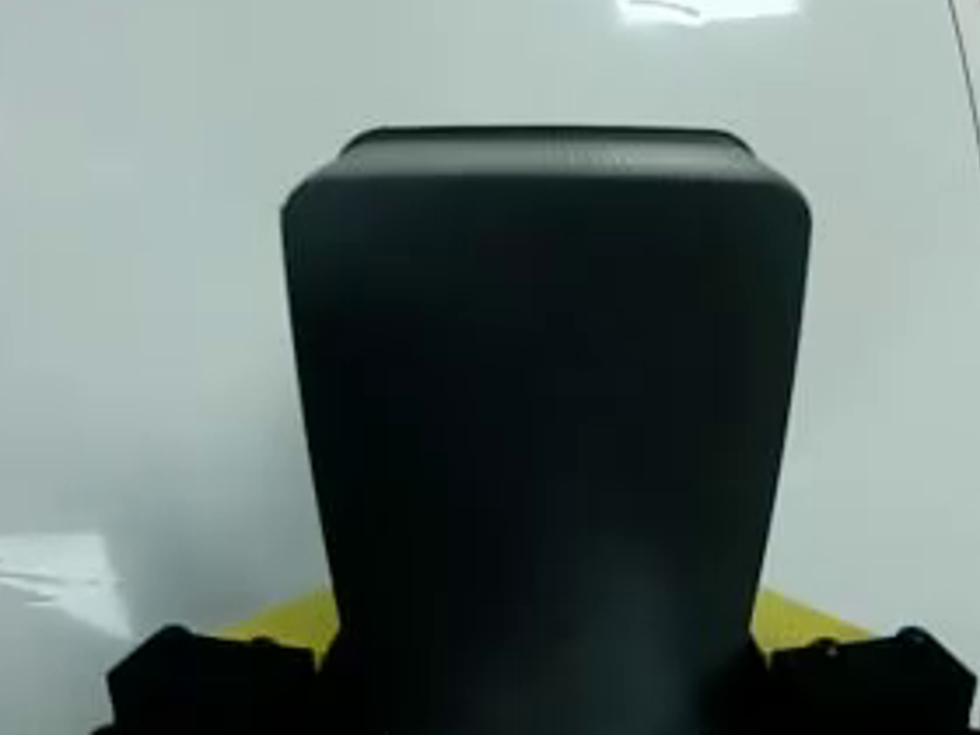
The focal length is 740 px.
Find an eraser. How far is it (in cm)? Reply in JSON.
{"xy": [547, 491], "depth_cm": 7.6}
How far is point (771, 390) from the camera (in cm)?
7.3
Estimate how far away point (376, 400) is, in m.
0.073
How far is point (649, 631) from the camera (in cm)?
8.3
